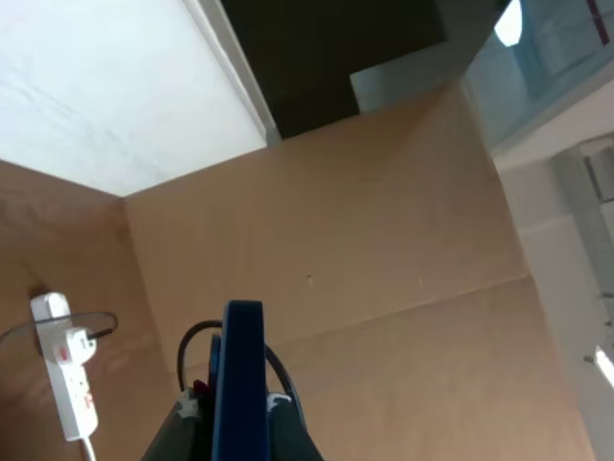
**The point at (x=353, y=263) closer than 40 centimetres to the lens?**
No.

**What's the length of the vector from the point at (x=568, y=309) to the point at (x=323, y=175) in centimeters?**
304.8 centimetres.

**If I'm looking through this camera, how far away is the point at (x=568, y=309) in centimeters?**
350.8 centimetres.

